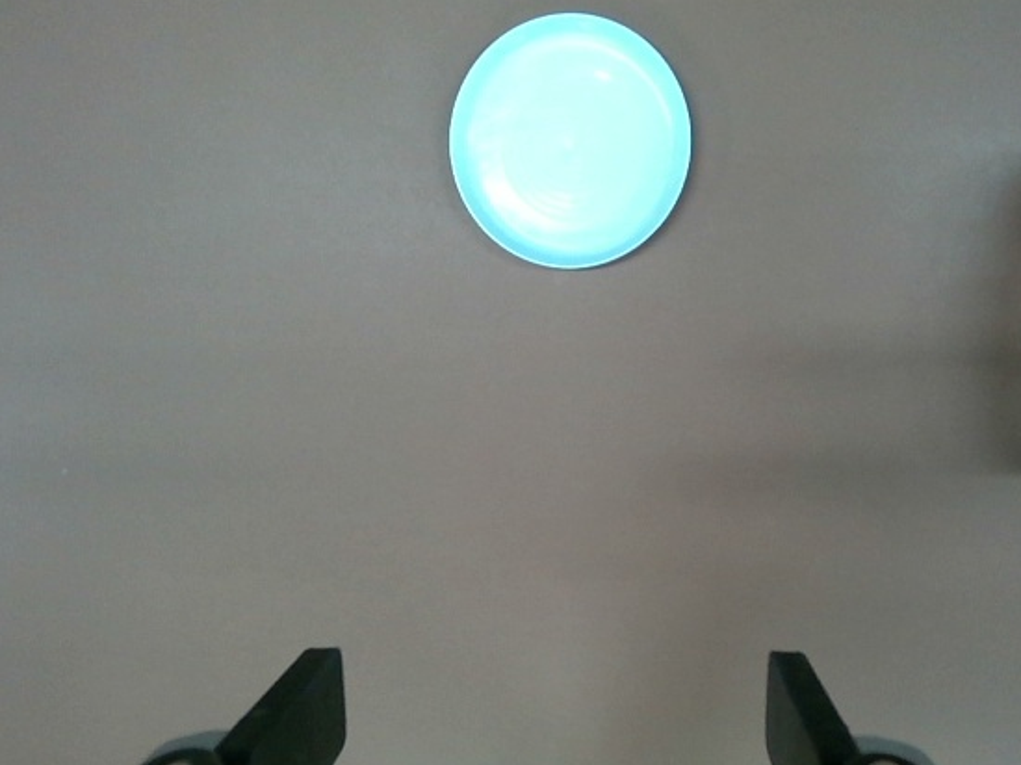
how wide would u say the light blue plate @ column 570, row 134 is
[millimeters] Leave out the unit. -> 184
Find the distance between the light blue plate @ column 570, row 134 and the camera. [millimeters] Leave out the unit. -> 555
